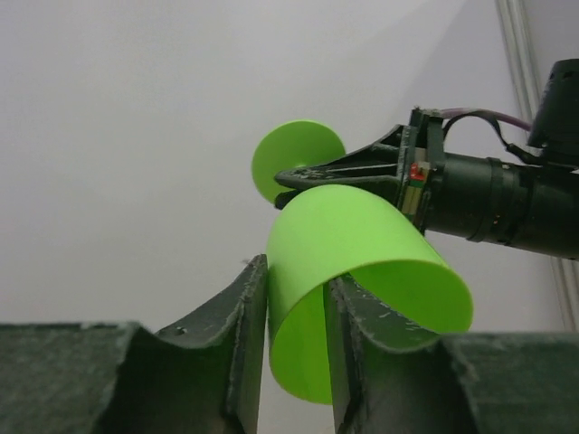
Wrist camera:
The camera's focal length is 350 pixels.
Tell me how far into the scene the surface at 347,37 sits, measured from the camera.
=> 58.8cm
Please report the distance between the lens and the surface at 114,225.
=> 44.1cm
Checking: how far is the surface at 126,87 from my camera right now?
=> 45.8cm
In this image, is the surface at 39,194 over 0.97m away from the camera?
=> no
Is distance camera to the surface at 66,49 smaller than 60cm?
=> yes
